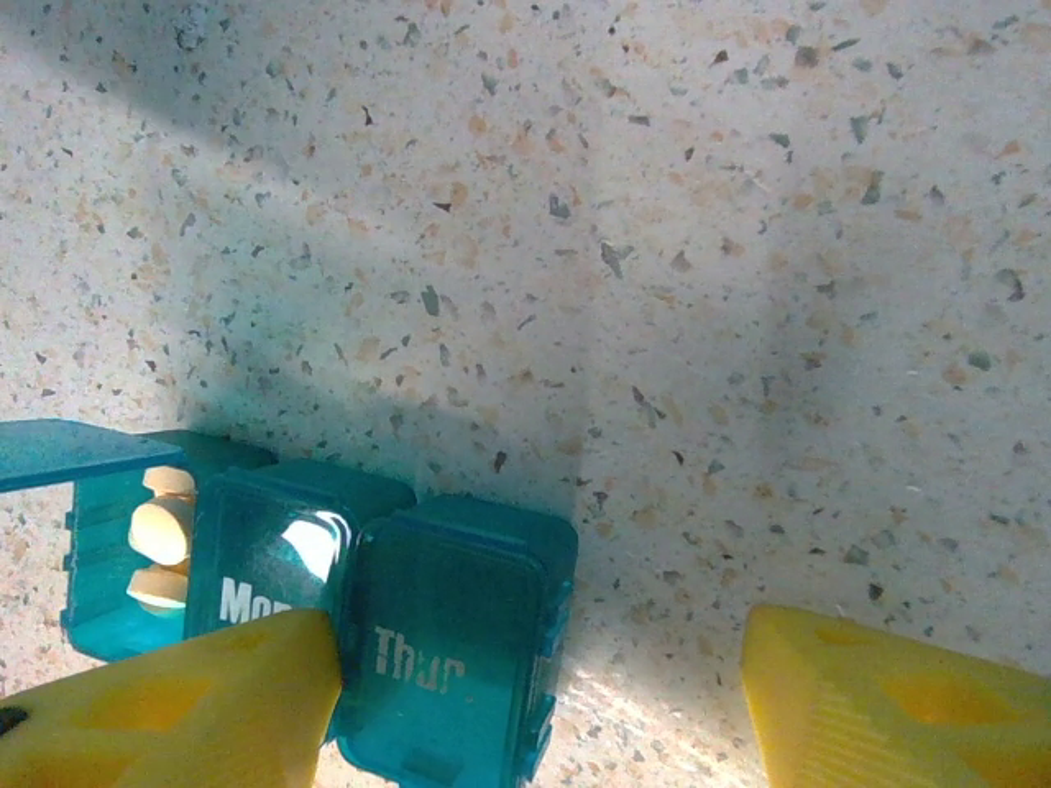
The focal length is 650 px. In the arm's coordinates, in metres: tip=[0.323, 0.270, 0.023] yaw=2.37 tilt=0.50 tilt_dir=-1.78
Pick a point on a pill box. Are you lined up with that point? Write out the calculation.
Pill box: at (444, 657)
Spot straight below the gripper: (537, 639)
Offset right in the picture ≈ -0.010 m
Offset up in the picture ≈ 0.000 m
Picture right, in the arm's axes = (cos(yaw), sin(yaw)) = (cos(2.37), sin(2.37)) = (-0.717, 0.697)
Picture up, in the arm's axes = (-sin(yaw), cos(yaw)) = (-0.697, -0.717)
Move = offset right · picture right + offset up · picture up = -0.010 · (-0.717, 0.697) + 0.000 · (-0.697, -0.717) = (0.007, -0.007) m
New position = tip + move = (0.323, 0.270) + (0.007, -0.007) = (0.330, 0.263) m
Length of the move = √(0.007² + (-0.007)²) = 0.010 m
Lined up (within 0.02 m)? 0.010 < 0.02, so yes
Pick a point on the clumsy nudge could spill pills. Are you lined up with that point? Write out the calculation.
Clumsy nudge could spill pills: at (160, 534)
Spot straight below the gripper: (537, 639)
Offset right in the picture ≈ -0.063 m
Offset up in the picture ≈ 0.012 m
Picture right, in the arm's axes = (cos(yaw), sin(yaw)) = (cos(2.37), sin(2.37)) = (-0.717, 0.697)
Picture up, in the arm's axes = (-sin(yaw), cos(yaw)) = (-0.697, -0.717)
Move = offset right · picture right + offset up · picture up = -0.063 · (-0.717, 0.697) + 0.012 · (-0.697, -0.717) = (0.037, -0.053) m
New position = tip + move = (0.323, 0.270) + (0.037, -0.053) = (0.360, 0.217) m
Length of the move = √(0.037² + (-0.053)²) = 0.065 m
Lined up (within 0.02 m)? 0.065 ≥ 0.02, so no
